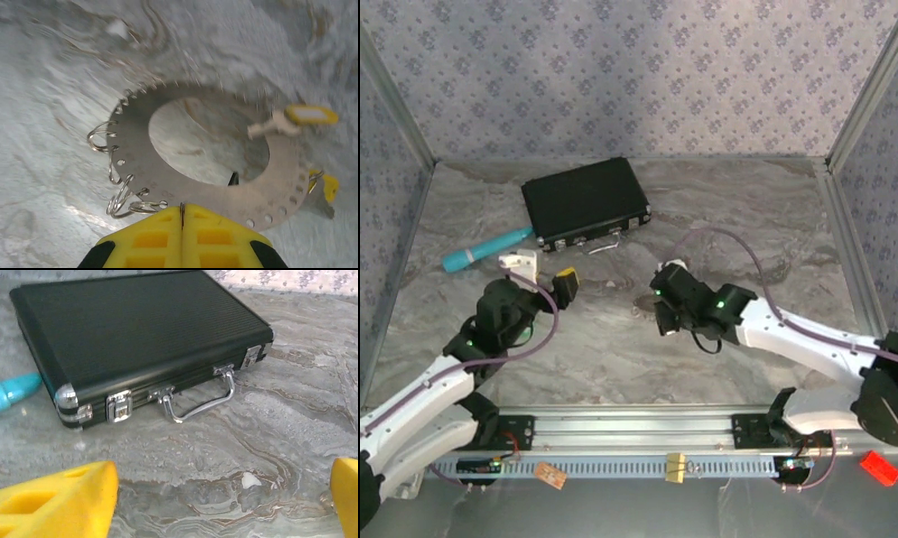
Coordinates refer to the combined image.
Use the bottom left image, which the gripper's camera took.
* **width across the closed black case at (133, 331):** 299 millimeters
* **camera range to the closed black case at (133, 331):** 318 millimeters
